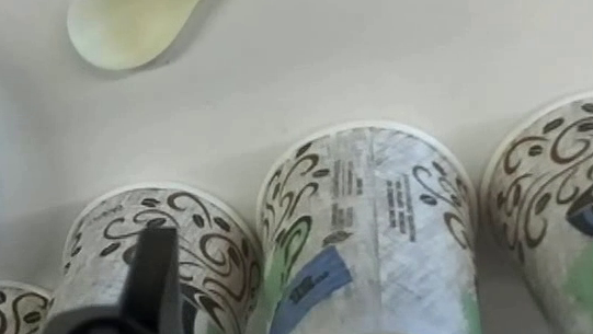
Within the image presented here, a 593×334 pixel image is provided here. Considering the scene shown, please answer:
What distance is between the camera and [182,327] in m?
0.272

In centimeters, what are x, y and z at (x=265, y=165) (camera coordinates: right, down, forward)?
(-1.3, 0.0, 32.4)

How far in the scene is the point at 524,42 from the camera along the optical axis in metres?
0.295

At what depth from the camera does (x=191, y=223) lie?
1.031 feet

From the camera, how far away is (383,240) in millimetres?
248

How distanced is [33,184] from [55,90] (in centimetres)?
4.5

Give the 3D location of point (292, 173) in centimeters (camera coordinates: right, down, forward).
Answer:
(-0.2, 0.2, 30.5)

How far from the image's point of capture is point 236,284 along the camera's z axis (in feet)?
1.030

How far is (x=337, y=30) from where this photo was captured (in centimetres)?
29.6

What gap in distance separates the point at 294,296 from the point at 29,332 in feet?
0.485

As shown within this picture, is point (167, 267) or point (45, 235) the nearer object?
point (167, 267)

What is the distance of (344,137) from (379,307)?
0.330 ft

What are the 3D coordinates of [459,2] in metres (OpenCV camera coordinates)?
(0.058, -0.059, 0.289)

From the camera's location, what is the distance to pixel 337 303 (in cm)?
22.6

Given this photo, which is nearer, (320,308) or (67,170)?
(320,308)

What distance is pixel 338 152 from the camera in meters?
0.299

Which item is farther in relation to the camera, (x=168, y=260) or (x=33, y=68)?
(x=33, y=68)

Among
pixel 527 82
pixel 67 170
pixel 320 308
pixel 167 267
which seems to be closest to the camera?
pixel 167 267

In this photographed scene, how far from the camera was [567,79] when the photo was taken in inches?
11.84

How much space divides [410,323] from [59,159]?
0.565 ft

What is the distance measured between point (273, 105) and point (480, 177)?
0.086 metres

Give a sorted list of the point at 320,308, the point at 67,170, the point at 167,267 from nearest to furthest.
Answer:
the point at 167,267
the point at 320,308
the point at 67,170

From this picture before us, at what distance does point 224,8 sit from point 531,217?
0.131m
